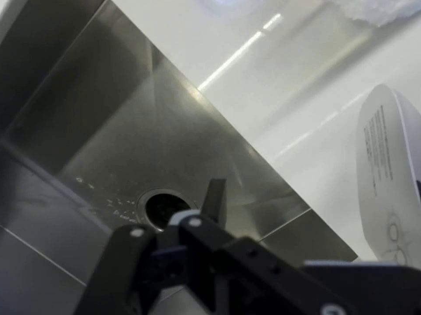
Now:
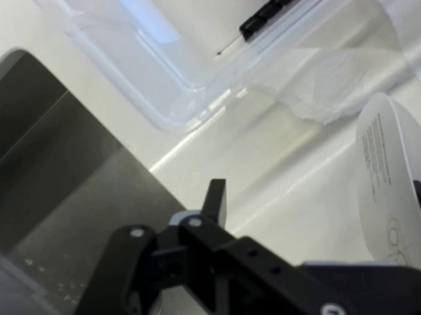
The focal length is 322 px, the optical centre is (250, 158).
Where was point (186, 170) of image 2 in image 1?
[227, 81]
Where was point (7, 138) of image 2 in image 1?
[48, 59]
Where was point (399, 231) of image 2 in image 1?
moved
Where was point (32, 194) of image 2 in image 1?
[75, 116]
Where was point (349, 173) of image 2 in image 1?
[398, 84]
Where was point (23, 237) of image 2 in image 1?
[71, 157]
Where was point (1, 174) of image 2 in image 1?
[45, 97]
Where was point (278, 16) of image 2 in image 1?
out of view
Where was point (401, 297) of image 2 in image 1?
on the gripper
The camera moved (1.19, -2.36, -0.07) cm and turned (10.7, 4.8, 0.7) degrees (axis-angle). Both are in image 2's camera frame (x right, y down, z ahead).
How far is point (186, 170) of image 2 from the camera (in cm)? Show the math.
Same point in image 1: (227, 81)
Lens distortion: small
Corrected for the turn = (227, 81) rotated by (-10.7, -4.8, -0.7) degrees = (200, 143)
Parallax in y = 143 − 170 = -27 px
Pixels from centre = 143 − 158 = -15 px
Depth = (focal length × move down − pixels from centre × move ahead) ÷ parallax = (322 × (-2.36) − (-15) × (-0.07)) ÷ (-27) = (-759.92 − 1.05) ÷ (-27) = -760.97 ÷ (-27) = 28.2 cm
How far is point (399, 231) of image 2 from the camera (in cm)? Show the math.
Same point in image 1: it moved, so can't triangulate
Depth by eye ≈ 15.7 cm
